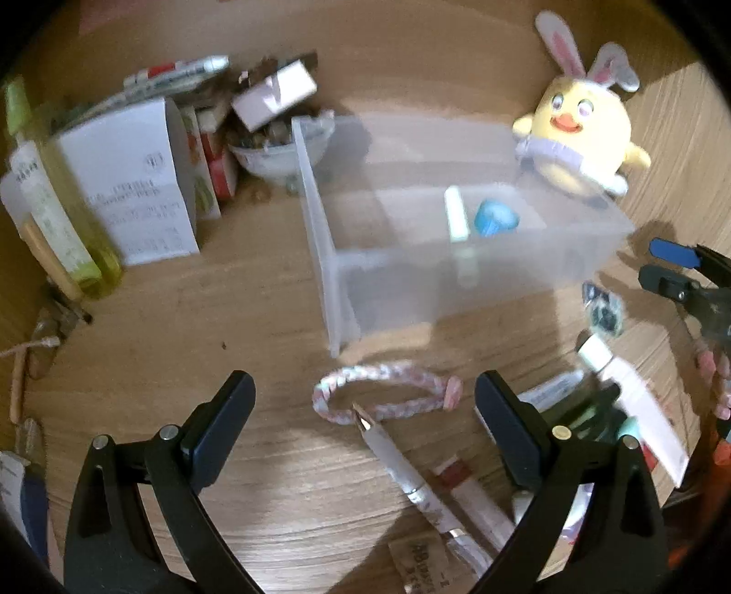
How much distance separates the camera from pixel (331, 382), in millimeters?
135 mm
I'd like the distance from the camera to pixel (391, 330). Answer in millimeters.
170 mm
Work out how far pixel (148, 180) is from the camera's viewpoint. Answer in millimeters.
141 mm
